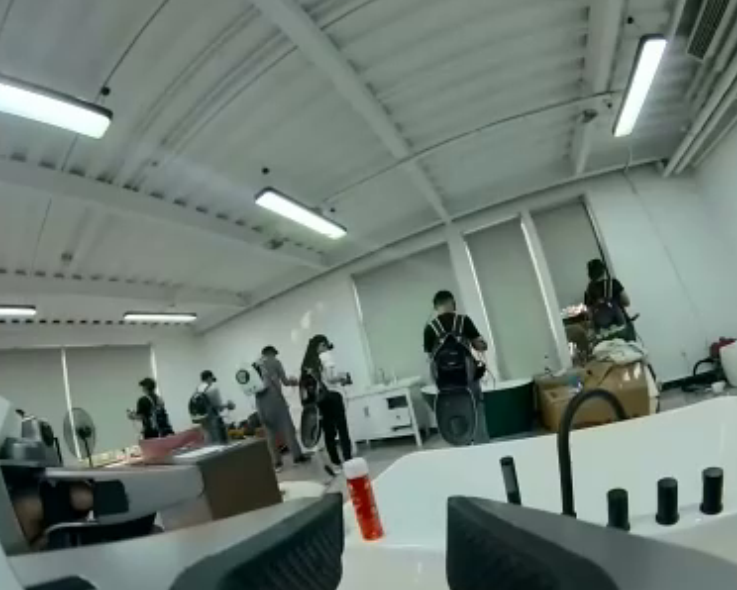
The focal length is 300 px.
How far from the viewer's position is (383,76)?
2550 mm

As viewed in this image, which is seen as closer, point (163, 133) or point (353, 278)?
point (163, 133)

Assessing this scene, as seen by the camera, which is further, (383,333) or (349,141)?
(383,333)

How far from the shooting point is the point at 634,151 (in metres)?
3.665

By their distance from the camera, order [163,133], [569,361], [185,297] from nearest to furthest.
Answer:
[163,133], [569,361], [185,297]

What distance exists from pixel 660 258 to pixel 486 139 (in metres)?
3.304

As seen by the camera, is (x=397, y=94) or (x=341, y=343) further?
(x=341, y=343)

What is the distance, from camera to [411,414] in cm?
457.4

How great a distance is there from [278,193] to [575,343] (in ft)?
15.629

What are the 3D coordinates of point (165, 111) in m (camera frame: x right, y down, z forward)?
(-1.749, -1.632, 2.223)

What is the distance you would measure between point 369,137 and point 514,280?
320.8cm

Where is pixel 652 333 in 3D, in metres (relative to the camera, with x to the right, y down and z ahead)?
(4.310, 0.434, 3.475)

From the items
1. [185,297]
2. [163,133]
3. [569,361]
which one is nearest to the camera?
[163,133]

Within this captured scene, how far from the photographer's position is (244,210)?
399.3 centimetres

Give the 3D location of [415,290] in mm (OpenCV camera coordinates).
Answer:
(860, -101, 5569)

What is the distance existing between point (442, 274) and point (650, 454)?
184.51 inches

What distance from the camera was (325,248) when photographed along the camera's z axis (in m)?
5.758

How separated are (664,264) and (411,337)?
448.2cm

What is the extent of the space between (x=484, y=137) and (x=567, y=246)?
236.7 centimetres

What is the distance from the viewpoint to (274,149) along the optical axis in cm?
313.6

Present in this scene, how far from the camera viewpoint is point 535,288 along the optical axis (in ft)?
15.004

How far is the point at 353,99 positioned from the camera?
237.9 cm

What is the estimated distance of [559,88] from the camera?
108.65 inches
